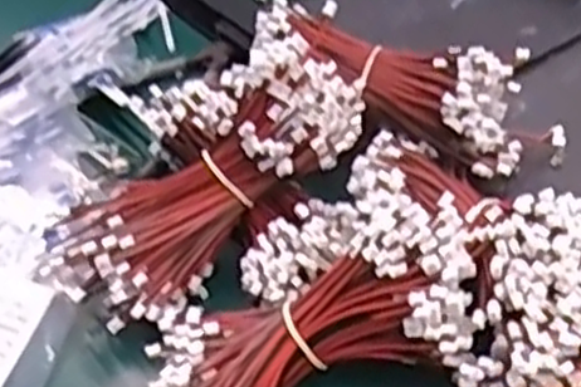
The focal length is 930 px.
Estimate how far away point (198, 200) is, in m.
0.46
